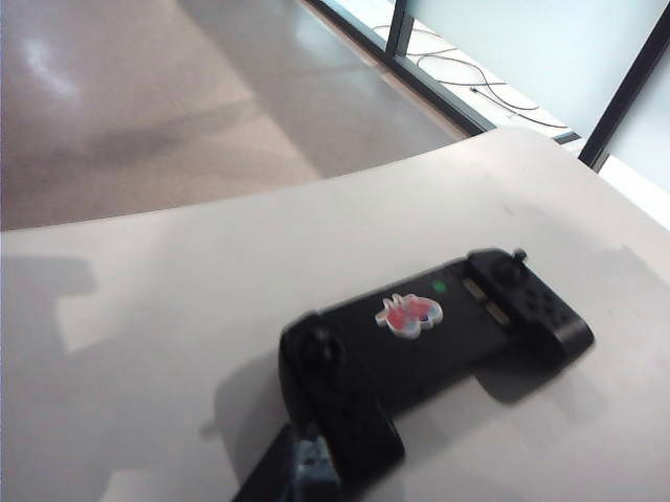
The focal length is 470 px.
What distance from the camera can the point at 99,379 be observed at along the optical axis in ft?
0.987

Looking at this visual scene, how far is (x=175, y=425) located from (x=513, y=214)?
368mm

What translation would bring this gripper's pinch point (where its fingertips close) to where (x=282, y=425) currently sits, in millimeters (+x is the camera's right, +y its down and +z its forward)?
(-30, 71, 205)

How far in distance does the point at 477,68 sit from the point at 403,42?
40.6 cm

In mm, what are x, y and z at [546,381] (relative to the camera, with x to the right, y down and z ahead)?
(151, 96, 355)

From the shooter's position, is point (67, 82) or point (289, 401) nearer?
point (289, 401)

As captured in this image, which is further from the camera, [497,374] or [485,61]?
[485,61]

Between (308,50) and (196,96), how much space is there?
26.58 inches

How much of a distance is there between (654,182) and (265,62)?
156.7 cm

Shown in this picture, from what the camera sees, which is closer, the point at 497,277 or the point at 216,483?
the point at 216,483

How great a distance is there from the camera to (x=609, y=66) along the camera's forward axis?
1.354m

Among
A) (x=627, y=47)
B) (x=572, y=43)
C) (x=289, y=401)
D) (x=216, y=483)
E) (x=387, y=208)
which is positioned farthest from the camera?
(x=572, y=43)

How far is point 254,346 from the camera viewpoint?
33.5 centimetres

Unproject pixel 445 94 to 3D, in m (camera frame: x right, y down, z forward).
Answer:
(0.429, -0.667, 2.016)

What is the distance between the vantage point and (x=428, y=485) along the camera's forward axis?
29.0cm

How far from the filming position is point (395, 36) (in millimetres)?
2159

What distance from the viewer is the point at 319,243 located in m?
0.416

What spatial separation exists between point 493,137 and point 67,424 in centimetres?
52.2

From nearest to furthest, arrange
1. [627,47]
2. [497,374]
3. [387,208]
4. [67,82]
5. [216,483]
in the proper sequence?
[216,483]
[497,374]
[387,208]
[627,47]
[67,82]

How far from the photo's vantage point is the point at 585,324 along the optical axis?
347 mm

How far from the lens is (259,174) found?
5.087 ft

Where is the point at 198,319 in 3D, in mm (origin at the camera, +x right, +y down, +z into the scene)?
(-105, 49, 342)

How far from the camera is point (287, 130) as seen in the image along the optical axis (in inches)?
68.93

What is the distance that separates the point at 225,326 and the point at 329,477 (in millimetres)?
272

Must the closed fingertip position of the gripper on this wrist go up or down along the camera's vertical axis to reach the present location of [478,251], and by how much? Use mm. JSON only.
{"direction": "up", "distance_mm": 38}

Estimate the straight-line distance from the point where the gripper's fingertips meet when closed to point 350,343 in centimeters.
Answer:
21.3

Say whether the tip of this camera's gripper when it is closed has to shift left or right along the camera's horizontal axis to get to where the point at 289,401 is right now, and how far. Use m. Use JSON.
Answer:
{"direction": "left", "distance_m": 0.025}
